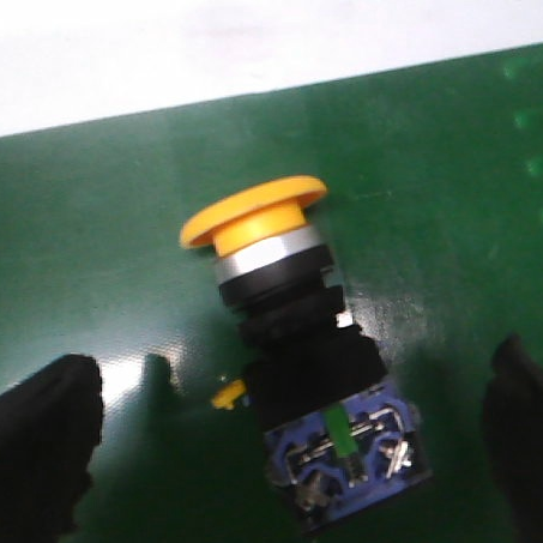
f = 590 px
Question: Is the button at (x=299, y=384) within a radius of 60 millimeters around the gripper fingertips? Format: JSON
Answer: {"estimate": true}

